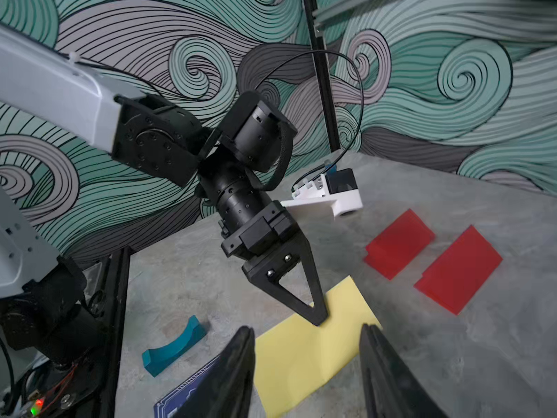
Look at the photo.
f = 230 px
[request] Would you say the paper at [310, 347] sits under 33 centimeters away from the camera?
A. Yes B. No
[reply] A
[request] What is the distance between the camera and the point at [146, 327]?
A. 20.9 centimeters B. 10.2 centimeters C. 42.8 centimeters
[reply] C
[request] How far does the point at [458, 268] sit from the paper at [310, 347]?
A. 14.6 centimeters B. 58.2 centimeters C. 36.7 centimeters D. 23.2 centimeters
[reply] D
